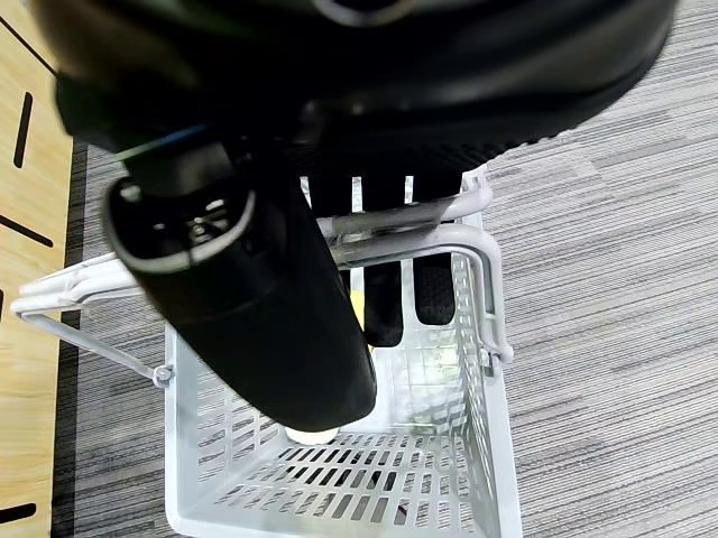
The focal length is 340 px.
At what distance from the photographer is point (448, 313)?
0.138m

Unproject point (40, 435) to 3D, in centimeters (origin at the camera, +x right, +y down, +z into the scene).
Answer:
(-51.1, 25.2, 53.4)

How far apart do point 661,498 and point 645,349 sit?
0.227 m

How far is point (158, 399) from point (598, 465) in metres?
0.755

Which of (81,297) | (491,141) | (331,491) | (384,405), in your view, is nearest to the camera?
(491,141)

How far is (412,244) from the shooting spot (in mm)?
110

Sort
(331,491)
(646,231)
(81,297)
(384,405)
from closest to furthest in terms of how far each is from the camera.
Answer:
1. (81,297)
2. (331,491)
3. (384,405)
4. (646,231)

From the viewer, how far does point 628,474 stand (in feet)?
1.672

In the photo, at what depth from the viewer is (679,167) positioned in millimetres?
699

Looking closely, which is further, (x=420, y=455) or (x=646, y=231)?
(x=646, y=231)

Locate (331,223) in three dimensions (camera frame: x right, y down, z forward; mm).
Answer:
(-8, -17, 99)

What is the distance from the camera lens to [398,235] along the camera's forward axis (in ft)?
0.360

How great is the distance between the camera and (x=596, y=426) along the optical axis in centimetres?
53.8

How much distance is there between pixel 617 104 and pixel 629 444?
2.421 ft

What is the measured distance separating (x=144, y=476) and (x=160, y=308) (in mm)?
700

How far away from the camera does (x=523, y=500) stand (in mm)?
509

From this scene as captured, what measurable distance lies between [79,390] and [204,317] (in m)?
0.796

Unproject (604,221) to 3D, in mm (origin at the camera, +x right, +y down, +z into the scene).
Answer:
(490, -116, 669)

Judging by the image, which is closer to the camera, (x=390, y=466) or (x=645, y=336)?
(x=390, y=466)

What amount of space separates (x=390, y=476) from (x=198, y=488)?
18.6cm

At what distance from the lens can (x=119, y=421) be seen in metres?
0.616

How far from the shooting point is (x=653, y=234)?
64.8 cm

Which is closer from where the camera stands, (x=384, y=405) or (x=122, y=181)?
(x=122, y=181)
